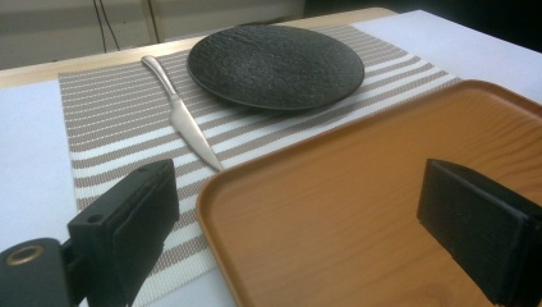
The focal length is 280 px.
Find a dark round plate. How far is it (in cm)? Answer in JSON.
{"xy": [278, 67], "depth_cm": 34.2}
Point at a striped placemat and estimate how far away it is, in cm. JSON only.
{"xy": [123, 137], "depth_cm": 24.9}
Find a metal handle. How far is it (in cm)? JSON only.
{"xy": [150, 60], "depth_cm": 34.3}
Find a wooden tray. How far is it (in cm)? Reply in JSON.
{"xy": [321, 242], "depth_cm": 18.4}
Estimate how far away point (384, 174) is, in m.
0.230
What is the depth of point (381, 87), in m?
0.334
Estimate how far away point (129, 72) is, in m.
0.335
